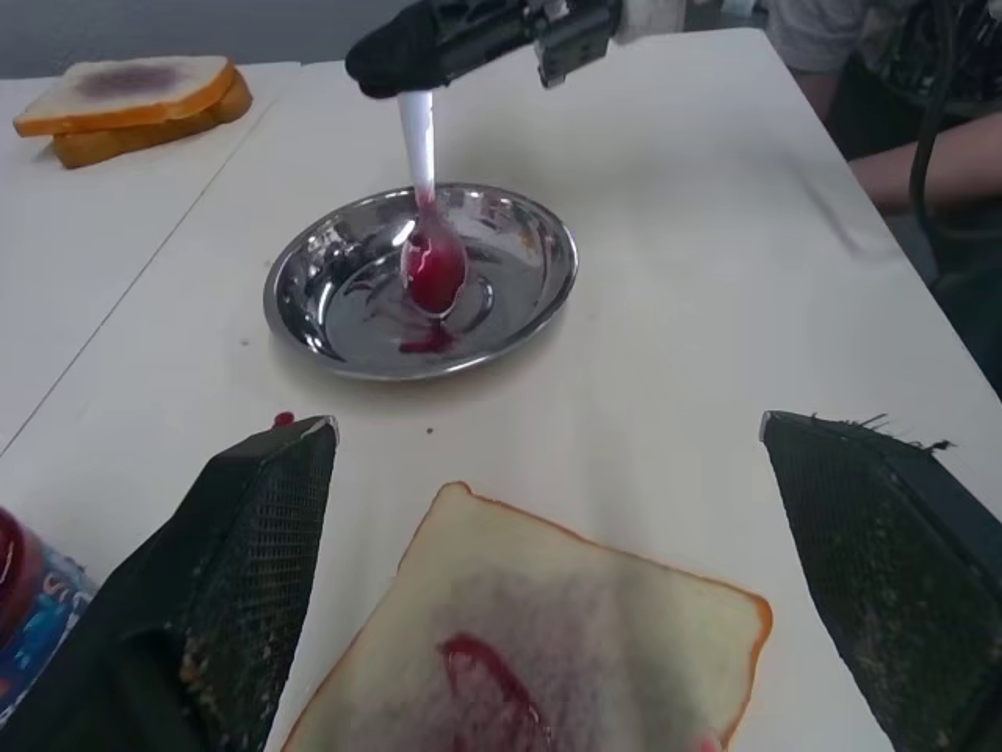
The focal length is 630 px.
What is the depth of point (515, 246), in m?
0.301
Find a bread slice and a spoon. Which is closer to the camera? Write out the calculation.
Bread slice: pixel (520, 635), depth ≈ 17.3 cm
Spoon: pixel (432, 257), depth ≈ 25.7 cm
Comparison: 17.3 < 25.7
Answer: bread slice
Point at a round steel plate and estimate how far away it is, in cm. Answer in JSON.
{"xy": [338, 306], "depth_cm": 29.6}
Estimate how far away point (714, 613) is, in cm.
17.3
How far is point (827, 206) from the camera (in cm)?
33.1
